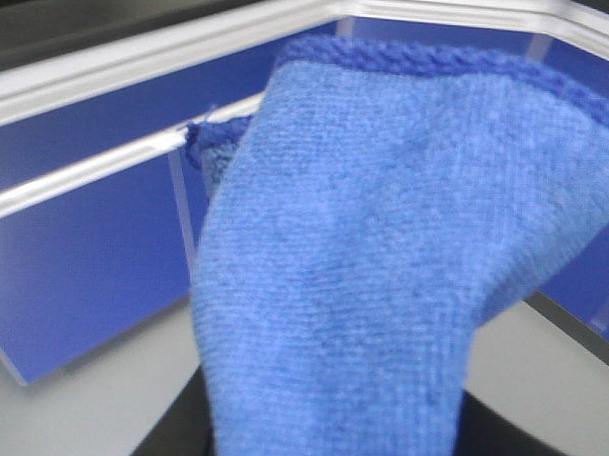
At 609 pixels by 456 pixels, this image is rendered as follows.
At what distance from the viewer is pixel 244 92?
3.026 ft

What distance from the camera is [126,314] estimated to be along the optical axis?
1088mm

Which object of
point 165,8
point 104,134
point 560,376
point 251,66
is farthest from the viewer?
point 560,376

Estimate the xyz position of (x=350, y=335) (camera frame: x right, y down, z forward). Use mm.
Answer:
(8, 18, 85)

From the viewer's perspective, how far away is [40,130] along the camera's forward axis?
2.356 feet

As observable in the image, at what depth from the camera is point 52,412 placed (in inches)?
41.48

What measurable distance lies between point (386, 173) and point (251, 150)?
29 millimetres

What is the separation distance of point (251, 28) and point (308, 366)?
0.845 m

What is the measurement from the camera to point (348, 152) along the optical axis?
0.331ft

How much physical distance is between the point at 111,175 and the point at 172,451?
32.67 inches

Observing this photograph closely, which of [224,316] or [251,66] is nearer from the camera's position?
[224,316]

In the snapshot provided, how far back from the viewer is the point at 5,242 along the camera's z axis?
0.781 m

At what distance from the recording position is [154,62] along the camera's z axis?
2.511 feet

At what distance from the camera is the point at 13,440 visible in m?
1.012

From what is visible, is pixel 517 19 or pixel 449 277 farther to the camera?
pixel 517 19

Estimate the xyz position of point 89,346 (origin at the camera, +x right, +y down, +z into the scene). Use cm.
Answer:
(-45.1, 24.8, 107.0)

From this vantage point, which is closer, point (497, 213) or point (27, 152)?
point (497, 213)

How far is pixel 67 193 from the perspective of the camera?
0.801m

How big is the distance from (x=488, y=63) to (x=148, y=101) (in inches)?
30.80

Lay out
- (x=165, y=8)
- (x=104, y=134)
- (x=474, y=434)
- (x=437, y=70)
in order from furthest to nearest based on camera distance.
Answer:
(x=104, y=134) > (x=165, y=8) > (x=437, y=70) > (x=474, y=434)

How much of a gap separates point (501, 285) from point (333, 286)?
29 millimetres

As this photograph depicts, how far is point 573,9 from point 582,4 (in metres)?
0.019

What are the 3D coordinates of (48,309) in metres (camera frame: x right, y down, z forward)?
(-0.467, 0.149, 0.929)
